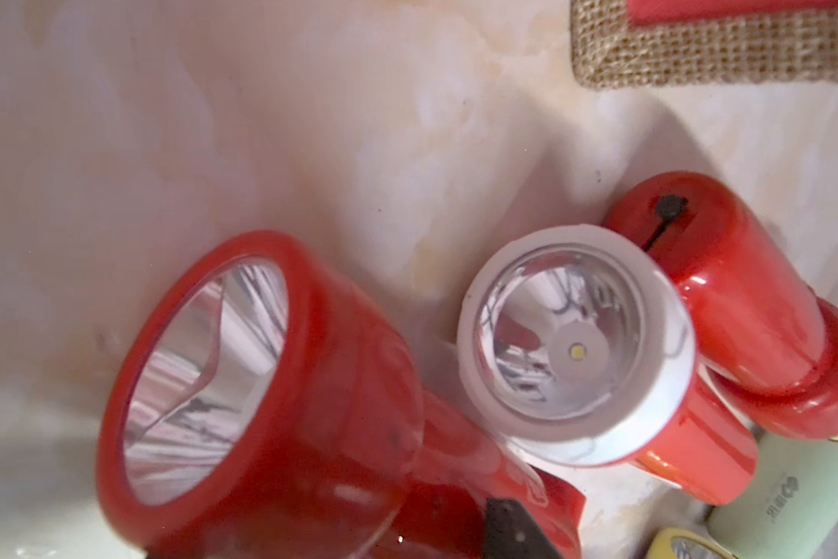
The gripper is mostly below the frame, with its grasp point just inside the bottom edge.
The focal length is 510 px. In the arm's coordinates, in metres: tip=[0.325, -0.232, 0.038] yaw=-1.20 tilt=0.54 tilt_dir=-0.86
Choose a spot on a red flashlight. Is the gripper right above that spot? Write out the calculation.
Red flashlight: at (288, 465)
Spot straight below the gripper: (288, 452)
Offset right in the image ≈ -0.017 m
Offset up in the image ≈ 0.033 m (as if seen from straight overhead; perspective puts the point's pixel below the landing spot)
Image right, in the arm's axes = (cos(yaw), sin(yaw)) = (cos(-1.20), sin(-1.20)) = (0.362, -0.932)
Image up, in the arm's axes = (-sin(yaw), cos(yaw)) = (0.932, 0.362)
Move = offset right × image right + offset up × image up = -0.017 × (0.362, -0.932) + 0.033 × (0.932, 0.362) = (0.025, 0.028) m
Target = tip + move = (0.325, -0.232) + (0.025, 0.028) = (0.350, -0.204) m
Distance to move = √(0.025² + 0.028²) = 0.038 m
Lined up (within 0.02 m)? 0.038 ≥ 0.02, so no
